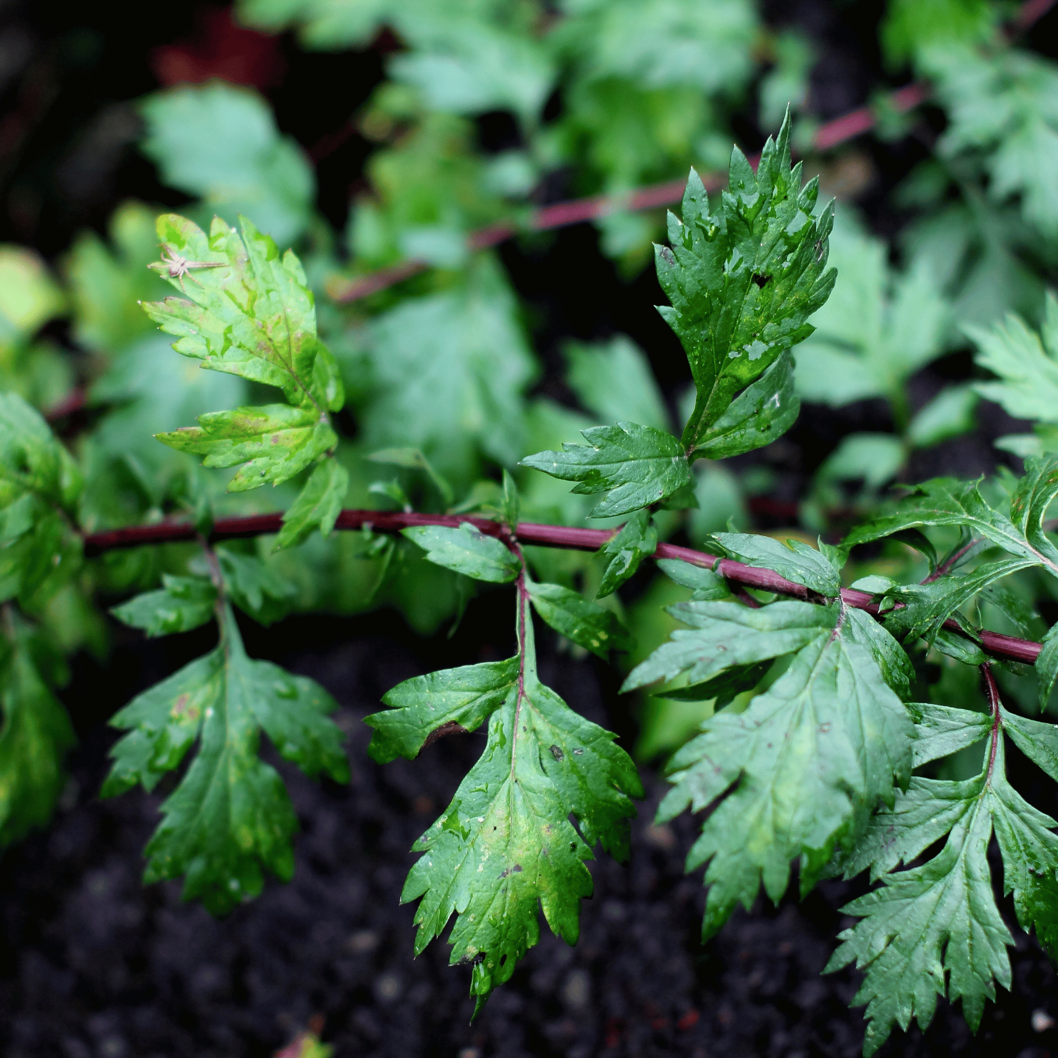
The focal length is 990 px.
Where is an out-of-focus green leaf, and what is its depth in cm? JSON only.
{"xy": [451, 376], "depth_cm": 25.2}
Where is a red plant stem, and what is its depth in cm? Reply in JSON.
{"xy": [544, 540], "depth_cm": 15.6}
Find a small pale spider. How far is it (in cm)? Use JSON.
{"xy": [184, 267], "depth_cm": 14.5}
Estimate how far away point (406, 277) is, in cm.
26.5
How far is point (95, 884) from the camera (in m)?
0.229
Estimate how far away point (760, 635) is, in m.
0.133
